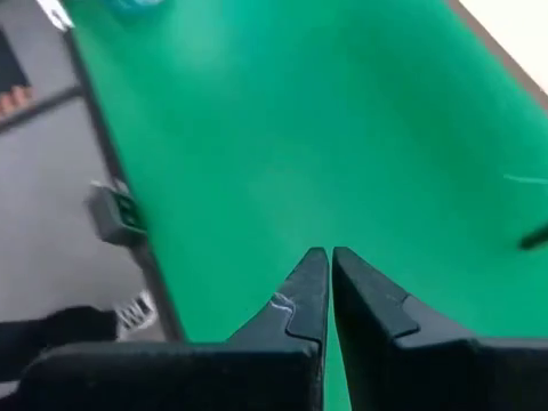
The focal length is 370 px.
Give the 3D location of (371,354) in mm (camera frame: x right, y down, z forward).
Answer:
(18, 28, 68)

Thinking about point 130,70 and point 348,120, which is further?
point 130,70

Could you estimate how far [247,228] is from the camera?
382 mm

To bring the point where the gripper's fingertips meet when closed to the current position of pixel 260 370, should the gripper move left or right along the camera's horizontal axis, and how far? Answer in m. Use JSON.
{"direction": "left", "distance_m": 0.020}

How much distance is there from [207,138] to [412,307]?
381 millimetres

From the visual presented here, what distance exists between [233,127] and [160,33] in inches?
6.94

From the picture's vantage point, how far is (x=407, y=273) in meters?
0.337

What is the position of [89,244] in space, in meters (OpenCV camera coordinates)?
(-0.641, 0.138, 1.343)

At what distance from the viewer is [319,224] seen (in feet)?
1.209

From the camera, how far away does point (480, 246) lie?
1.084 ft

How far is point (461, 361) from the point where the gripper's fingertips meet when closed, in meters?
0.070

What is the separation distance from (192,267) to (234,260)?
4.4 centimetres

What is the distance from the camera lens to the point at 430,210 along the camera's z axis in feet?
1.145

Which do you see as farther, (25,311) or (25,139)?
(25,139)

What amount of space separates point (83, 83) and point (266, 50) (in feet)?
0.772

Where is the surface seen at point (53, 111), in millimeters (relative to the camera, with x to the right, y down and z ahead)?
(-896, -384, 1571)

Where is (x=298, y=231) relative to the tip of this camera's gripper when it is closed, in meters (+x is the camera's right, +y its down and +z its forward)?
(0.006, 0.007, 0.262)

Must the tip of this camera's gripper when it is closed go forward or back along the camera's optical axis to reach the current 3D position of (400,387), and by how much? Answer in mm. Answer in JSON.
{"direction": "back", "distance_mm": 53}

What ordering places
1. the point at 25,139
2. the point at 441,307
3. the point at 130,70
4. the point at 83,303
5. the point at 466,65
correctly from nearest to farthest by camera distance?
the point at 441,307
the point at 466,65
the point at 130,70
the point at 83,303
the point at 25,139

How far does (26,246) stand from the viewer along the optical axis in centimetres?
139.6

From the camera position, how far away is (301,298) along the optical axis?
0.073 metres

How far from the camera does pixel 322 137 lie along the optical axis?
395 mm

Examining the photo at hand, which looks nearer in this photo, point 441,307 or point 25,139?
point 441,307

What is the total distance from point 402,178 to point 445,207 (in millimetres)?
50

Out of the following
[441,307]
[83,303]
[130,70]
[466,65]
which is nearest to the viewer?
[441,307]

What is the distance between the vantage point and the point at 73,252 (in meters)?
1.347

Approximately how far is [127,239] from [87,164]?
1.226 metres
